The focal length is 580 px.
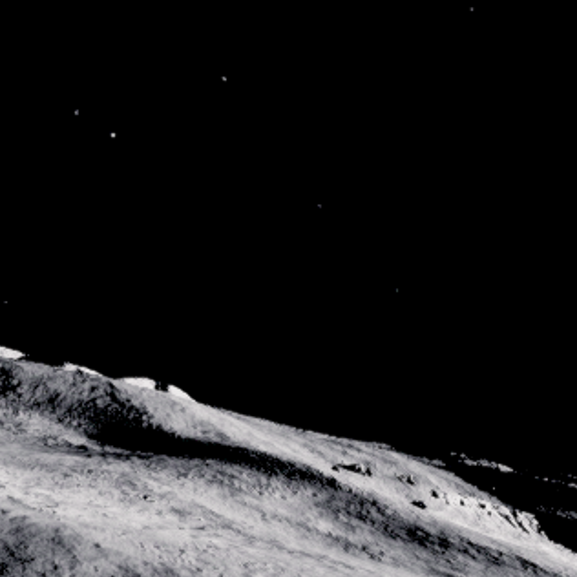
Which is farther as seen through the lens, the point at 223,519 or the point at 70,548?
the point at 223,519

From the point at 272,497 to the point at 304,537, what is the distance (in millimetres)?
17258

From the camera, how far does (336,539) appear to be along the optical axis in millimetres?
53056

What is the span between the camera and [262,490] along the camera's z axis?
225ft

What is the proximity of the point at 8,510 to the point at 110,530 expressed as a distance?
289cm

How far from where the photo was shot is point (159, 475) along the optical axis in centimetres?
6107

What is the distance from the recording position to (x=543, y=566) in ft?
189

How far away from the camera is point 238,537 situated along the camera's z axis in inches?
1396

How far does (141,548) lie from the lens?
54.8ft

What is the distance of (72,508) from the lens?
21090 millimetres

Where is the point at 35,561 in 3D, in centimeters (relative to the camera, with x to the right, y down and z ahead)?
(-569, 643, 1366)

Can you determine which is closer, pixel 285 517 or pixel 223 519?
pixel 223 519

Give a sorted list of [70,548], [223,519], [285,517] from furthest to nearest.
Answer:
[285,517] → [223,519] → [70,548]

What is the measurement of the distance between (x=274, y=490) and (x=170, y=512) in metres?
33.5

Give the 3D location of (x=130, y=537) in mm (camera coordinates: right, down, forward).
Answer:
(-4801, 7921, 18071)

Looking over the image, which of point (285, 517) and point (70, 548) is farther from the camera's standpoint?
point (285, 517)

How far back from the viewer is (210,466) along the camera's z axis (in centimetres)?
7772

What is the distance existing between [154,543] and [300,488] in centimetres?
6131

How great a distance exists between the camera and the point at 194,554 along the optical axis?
1794 cm

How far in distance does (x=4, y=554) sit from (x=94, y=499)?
24.3 meters

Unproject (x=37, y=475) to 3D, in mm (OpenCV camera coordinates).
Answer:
(-16541, 13272, 41342)

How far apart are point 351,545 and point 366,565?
1236 centimetres

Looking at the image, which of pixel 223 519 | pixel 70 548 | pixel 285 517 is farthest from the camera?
pixel 285 517
